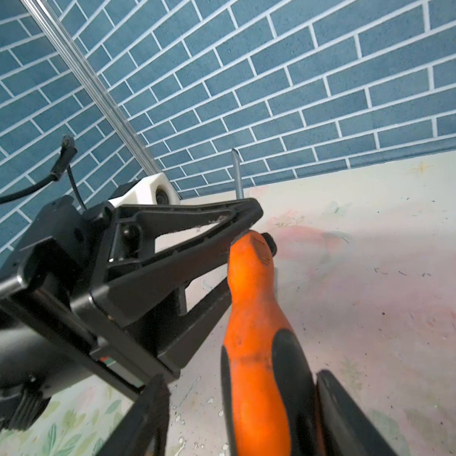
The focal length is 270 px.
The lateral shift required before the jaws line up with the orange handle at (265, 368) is 0.01 m to the right.
